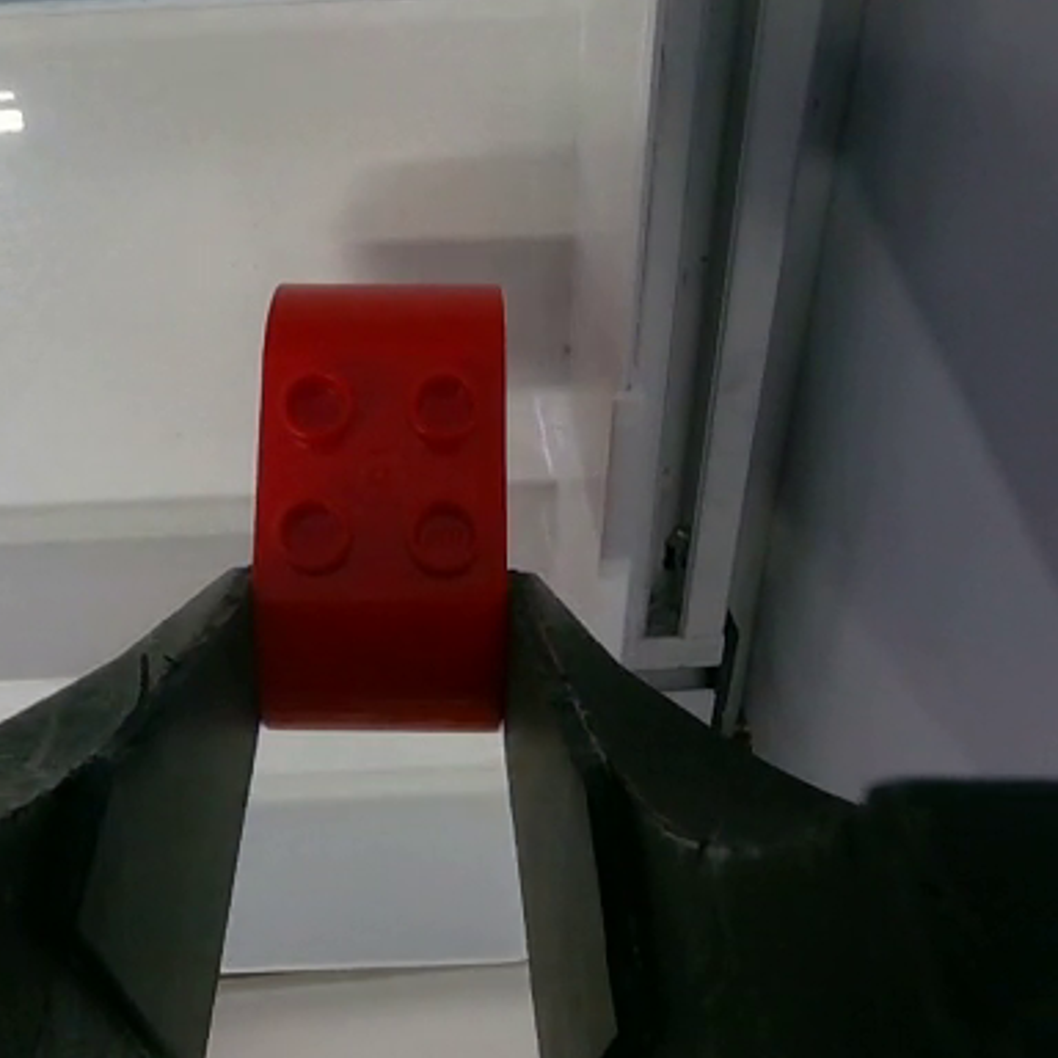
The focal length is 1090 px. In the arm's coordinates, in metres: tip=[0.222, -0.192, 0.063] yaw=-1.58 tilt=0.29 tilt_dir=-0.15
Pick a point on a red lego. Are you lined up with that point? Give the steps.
Red lego: at (384, 494)
Spot straight below the gripper: (379, 593)
Error right in the image ~ 0.002 m
Error up in the image ~ 0.018 m
Image right, in the arm's axes = (cos(yaw), sin(yaw)) = (cos(-1.58), sin(-1.58)) = (-0.009, -1.000)
Image up, in the arm's axes = (-sin(yaw), cos(yaw)) = (1.000, -0.009)
Move = error right * image right + error up * image up = 0.002 * (-0.009, -1.000) + 0.018 * (1.000, -0.009) = (0.018, -0.002) m
Goal = tip + move = (0.222, -0.192) + (0.018, -0.002) = (0.240, -0.194) m
Distance to move = sqrt(0.018**2 + (-0.002)**2) = 0.018 m
Lined up (within 0.02 m)? 0.018 < 0.02, so yes
